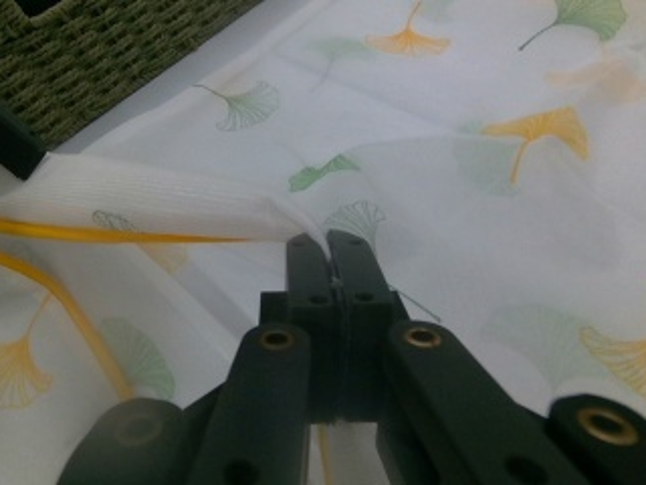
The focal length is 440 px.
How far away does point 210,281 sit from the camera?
217 millimetres

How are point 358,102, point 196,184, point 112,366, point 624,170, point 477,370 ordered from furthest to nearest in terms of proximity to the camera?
point 358,102 → point 624,170 → point 112,366 → point 196,184 → point 477,370

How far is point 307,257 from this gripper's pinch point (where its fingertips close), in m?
0.009

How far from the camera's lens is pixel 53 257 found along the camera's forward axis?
218mm

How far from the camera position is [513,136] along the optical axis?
24.8 cm

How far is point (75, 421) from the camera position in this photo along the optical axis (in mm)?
187

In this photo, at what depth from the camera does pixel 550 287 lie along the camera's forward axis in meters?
0.20

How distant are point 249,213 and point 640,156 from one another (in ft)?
0.67

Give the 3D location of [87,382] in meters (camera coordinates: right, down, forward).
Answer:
(-0.110, 0.066, 0.196)

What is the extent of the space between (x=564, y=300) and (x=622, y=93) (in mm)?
142

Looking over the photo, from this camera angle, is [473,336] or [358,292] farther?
[473,336]

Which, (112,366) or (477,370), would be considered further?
(112,366)

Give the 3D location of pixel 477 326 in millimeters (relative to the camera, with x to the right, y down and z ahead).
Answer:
(65, 35, 191)

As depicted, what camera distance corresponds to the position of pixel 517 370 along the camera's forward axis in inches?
7.11

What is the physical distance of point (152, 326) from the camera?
20.8 cm

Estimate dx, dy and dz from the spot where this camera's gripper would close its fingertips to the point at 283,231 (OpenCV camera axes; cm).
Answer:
(-1.3, -1.0, 3.7)

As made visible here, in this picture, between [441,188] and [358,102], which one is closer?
[441,188]

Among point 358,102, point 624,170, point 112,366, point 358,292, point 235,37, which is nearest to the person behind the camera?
point 358,292

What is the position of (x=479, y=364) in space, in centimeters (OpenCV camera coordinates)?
(2.3, 1.8, 6.7)

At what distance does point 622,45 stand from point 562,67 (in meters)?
0.04

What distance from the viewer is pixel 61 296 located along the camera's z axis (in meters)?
0.22

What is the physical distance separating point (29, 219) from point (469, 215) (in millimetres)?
209

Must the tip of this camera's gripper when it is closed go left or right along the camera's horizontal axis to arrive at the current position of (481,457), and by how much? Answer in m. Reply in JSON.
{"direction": "right", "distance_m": 0.018}

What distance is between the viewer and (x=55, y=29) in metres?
0.26

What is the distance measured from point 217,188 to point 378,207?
0.10 m

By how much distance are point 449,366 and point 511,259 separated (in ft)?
0.51

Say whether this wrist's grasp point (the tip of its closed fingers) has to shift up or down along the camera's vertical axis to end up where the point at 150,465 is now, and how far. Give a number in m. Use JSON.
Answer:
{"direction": "down", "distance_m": 0.019}
